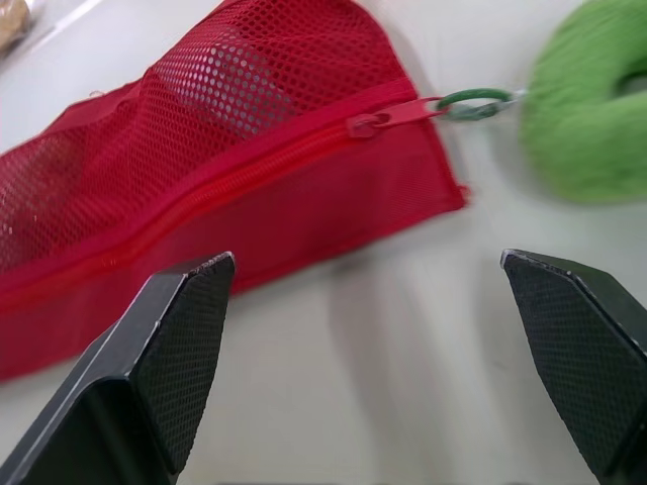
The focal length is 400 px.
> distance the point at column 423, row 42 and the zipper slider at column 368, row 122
~0.063 m
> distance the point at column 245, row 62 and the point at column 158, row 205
About 0.059 m, straight-line.
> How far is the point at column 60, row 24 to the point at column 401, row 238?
They're about 0.460 m apart.
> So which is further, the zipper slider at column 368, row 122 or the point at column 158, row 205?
That's the point at column 158, row 205.
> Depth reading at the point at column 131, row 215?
Maybe 0.152 m.
